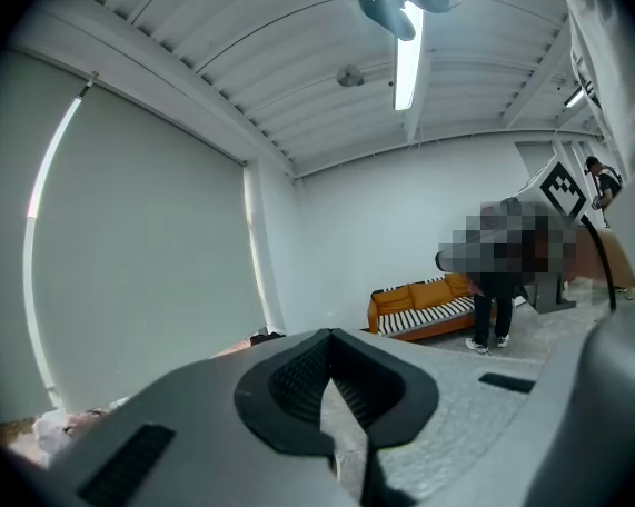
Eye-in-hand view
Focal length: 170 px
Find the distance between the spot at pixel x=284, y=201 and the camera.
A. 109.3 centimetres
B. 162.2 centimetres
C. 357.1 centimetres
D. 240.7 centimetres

D

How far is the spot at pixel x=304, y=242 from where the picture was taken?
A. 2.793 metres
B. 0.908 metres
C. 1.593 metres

A

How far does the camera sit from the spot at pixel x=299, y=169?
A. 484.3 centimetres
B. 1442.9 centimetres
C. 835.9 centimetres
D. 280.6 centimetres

D

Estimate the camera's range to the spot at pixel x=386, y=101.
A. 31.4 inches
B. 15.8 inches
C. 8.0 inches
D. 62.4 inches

D

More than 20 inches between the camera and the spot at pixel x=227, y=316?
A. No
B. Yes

B

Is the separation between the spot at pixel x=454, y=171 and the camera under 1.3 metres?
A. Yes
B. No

B

